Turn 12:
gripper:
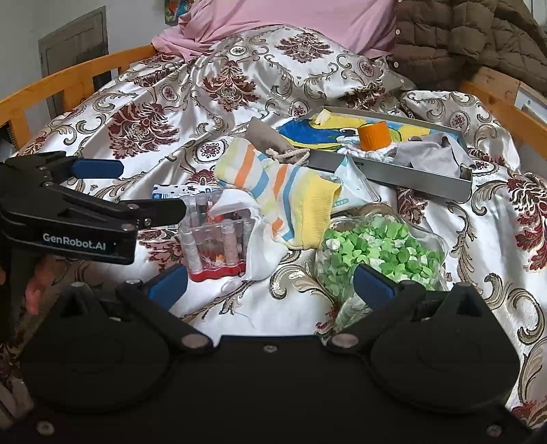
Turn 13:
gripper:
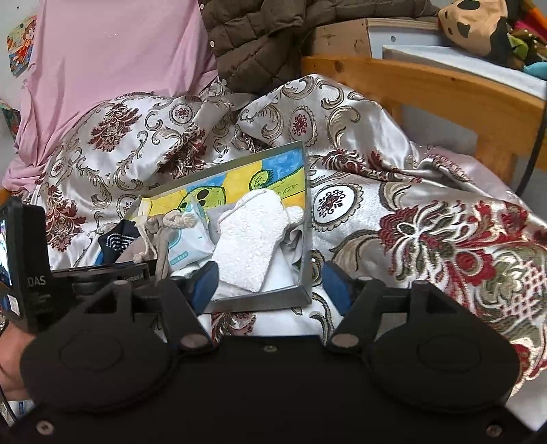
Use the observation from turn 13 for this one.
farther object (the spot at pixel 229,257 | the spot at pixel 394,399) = spot at pixel 229,257
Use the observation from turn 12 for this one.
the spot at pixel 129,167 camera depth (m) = 0.47
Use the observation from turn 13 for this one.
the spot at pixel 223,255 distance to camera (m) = 0.22
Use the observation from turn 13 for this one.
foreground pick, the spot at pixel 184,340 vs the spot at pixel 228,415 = spot at pixel 228,415
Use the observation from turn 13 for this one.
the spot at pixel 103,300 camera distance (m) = 0.07
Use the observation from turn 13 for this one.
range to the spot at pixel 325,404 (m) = 0.04
